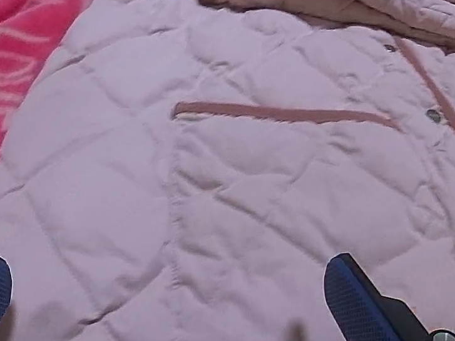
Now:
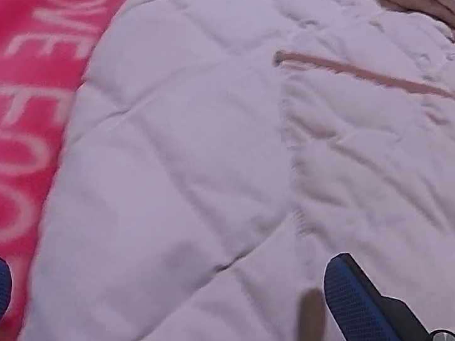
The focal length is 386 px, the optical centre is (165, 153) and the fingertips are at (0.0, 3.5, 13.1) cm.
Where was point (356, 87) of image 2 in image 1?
[251, 130]
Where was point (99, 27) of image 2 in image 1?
[22, 97]
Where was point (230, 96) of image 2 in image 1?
[113, 162]
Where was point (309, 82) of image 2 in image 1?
[201, 133]
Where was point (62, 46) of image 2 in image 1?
out of view
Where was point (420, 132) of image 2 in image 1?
[321, 167]
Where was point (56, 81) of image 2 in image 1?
out of view
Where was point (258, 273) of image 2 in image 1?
[122, 326]
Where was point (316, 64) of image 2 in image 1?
[212, 112]
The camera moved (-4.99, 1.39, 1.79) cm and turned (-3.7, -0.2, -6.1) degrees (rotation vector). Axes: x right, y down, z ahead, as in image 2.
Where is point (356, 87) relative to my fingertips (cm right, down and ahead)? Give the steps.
In image 1: (251, 130)
Lens distortion: too large to triangulate
Estimated depth ~ 18.1 cm
Right of the camera ~ 9.9 cm
Down from the camera ~ -3.5 cm
Offset = (right, down, depth) - fingertips = (9.9, -3.5, 18.1) - (0.0, 3.5, 13.1) = (9.9, -7.0, 5.0) cm
Would closing now pinch that exact spot? no
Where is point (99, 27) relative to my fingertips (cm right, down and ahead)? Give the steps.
In image 1: (22, 97)
Lens distortion: too large to triangulate
Estimated depth ~ 23.6 cm
Right of the camera ~ -4.2 cm
Down from the camera ~ -8.1 cm
Offset = (right, down, depth) - fingertips = (-4.2, -8.1, 23.6) - (0.0, 3.5, 13.1) = (-4.2, -11.6, 10.5) cm
Would closing now pinch that exact spot? no
